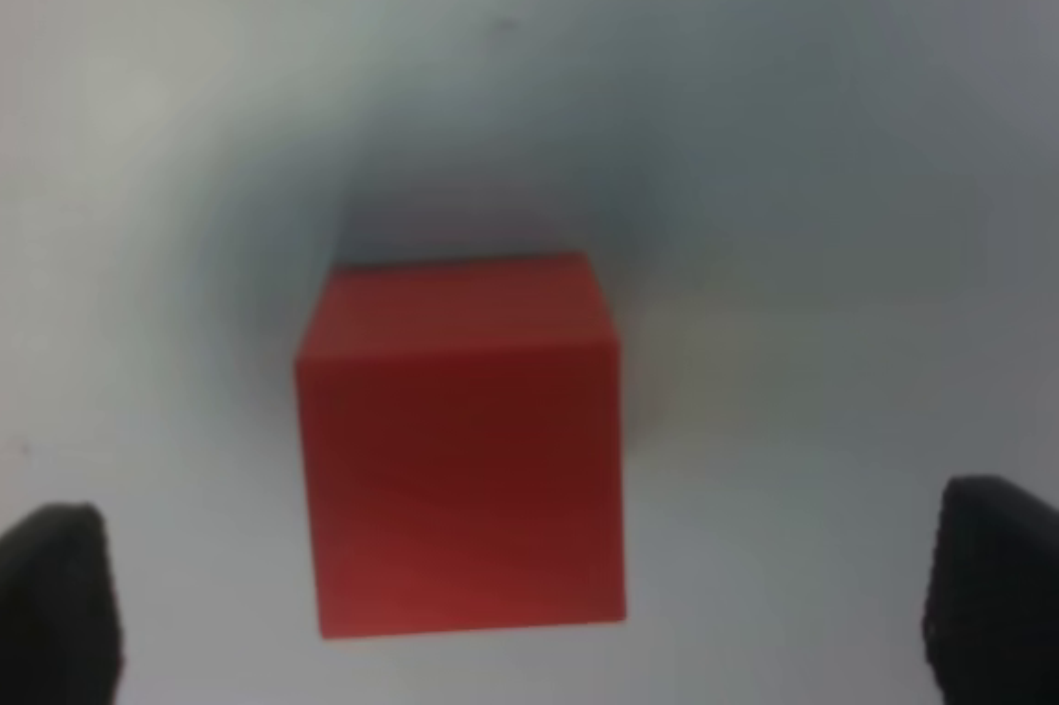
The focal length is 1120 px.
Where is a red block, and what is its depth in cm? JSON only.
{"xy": [459, 383], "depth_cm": 13.5}
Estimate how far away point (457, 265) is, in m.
0.172
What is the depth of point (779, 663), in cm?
19.0
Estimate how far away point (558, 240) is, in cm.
17.2
